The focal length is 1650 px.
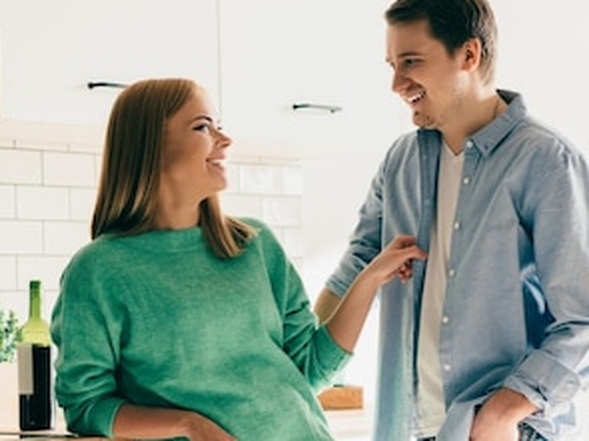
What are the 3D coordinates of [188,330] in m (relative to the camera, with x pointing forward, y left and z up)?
(3.09, 0.20, -0.21)

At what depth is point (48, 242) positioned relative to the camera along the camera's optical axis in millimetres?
4091

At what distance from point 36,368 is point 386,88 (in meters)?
1.25

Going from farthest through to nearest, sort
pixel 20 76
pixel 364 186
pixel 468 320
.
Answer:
pixel 364 186, pixel 20 76, pixel 468 320

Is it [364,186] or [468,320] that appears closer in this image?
[468,320]

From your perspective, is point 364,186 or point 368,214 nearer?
point 368,214

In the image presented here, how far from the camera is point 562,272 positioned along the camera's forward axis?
9.80 feet

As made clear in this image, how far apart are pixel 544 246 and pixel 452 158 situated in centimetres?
28

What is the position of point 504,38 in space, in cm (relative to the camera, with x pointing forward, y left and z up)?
(522, -66, 57)

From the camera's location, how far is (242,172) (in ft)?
14.8

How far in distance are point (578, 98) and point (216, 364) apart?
8.62 ft

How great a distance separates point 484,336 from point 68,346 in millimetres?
774

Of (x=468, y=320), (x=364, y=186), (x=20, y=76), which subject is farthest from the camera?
(x=364, y=186)

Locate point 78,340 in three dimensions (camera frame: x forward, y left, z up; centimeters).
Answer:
(306, 40, -22)

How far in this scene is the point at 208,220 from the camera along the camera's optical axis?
322 centimetres

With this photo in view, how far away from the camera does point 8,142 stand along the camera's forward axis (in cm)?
401

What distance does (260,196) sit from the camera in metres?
4.55

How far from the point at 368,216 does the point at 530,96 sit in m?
1.99

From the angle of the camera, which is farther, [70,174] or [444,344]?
[70,174]

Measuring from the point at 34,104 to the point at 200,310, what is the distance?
0.76 metres

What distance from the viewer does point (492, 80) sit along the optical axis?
3.20 m

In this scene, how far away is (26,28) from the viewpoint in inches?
141

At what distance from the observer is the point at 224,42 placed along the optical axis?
12.9 ft
